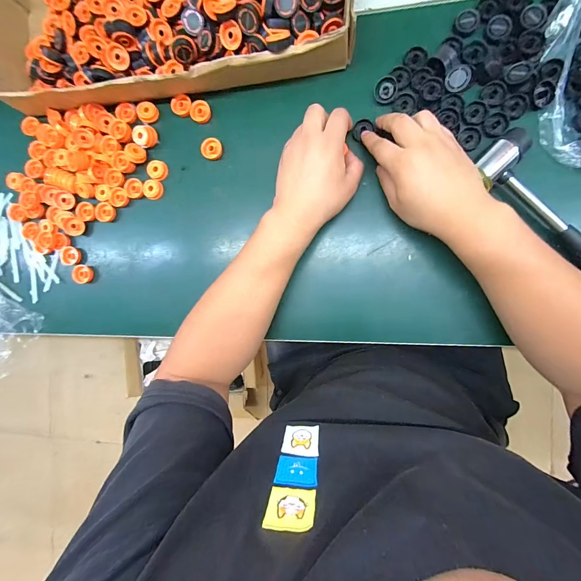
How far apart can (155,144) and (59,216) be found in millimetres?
168

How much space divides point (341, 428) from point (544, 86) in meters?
0.431

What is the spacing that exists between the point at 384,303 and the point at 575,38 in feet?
1.120

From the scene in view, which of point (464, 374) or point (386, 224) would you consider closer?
point (386, 224)

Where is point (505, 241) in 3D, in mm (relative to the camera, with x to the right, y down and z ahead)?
(197, -45, 269)

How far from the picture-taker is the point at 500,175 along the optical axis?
314 mm

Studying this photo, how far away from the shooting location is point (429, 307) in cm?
36.4

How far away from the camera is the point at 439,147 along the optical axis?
28.8 centimetres

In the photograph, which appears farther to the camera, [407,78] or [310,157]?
[407,78]

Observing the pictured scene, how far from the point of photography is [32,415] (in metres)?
1.416

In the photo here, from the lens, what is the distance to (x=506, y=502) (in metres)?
0.215

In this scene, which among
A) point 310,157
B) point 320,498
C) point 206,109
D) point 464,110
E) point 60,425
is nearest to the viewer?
point 320,498

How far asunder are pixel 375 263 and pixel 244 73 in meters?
0.265

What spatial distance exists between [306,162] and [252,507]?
31.1cm

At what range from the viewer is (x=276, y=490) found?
23.6 centimetres

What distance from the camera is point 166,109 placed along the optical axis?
1.278ft

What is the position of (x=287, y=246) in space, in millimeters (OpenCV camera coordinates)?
(-4, -47, 312)

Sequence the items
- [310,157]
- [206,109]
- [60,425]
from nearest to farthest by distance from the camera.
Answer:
[310,157] → [206,109] → [60,425]

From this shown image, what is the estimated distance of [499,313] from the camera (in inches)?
12.19

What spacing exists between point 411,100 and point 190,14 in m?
0.277

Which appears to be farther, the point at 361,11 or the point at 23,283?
the point at 23,283

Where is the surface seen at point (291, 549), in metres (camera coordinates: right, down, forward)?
(0.001, 0.165, 0.188)

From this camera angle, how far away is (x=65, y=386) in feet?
4.484
